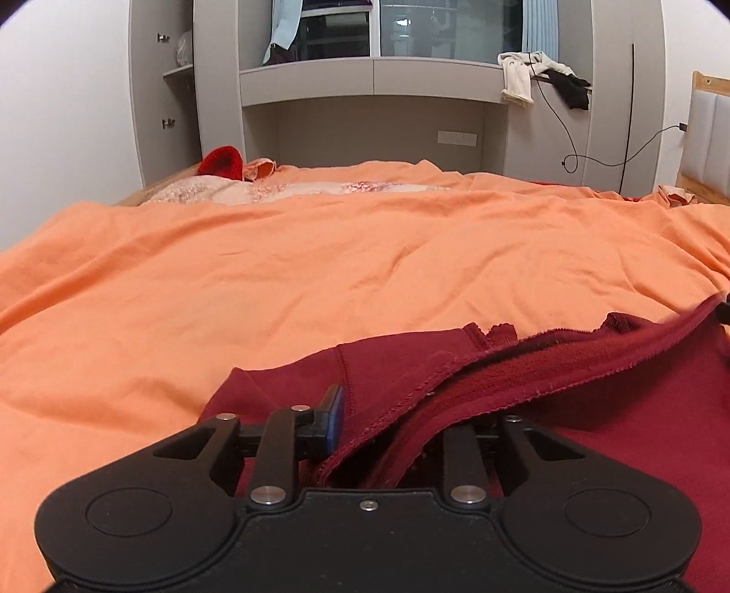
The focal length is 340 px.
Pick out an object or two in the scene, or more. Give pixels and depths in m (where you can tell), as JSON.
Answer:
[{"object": "dark red garment", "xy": [592, 388]}, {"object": "orange bedsheet", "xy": [320, 256], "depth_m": 0.339}]

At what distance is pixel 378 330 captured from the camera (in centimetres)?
24.5

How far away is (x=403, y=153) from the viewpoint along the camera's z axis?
1.999 metres

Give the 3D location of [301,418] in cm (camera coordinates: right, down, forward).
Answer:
(-2.2, 3.3, 10.5)

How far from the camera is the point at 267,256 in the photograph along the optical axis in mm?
338

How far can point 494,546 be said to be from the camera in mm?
46

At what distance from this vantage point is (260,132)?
1.690 meters

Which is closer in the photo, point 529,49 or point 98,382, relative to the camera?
point 98,382

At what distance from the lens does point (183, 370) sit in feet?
0.620

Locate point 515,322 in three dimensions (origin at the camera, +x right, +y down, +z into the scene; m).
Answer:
(0.113, 0.005, 0.251)

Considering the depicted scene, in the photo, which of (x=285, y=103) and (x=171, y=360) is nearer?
(x=171, y=360)

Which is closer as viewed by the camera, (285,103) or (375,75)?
(375,75)

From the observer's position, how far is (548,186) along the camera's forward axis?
1.006 meters

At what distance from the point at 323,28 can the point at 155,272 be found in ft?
7.854

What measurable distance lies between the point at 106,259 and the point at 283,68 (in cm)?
154.2

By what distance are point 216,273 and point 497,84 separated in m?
1.642

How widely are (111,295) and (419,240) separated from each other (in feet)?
1.106

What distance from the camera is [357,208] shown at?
1.405 feet
